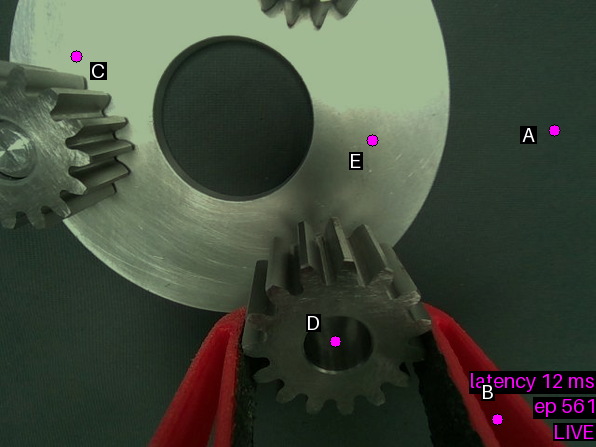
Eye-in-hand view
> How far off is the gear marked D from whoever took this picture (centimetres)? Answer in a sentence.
The camera sees the gear marked D at a depth of 8.5 centimetres.
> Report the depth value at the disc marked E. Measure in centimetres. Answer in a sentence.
From the lens, the disc marked E is about 11.4 centimetres away.
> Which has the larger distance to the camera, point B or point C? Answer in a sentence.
Depth comparison of point B and point C: the farther is point C.
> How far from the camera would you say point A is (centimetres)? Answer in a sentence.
Measured from the camera, point A is 12.2 centimetres away.
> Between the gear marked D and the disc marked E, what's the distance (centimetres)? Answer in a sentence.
The straight-line distance between the gear marked D and the disc marked E is 6.4 centimetres.
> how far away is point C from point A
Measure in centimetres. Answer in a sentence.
distance from point A to point C is roughly 15.5 centimetres
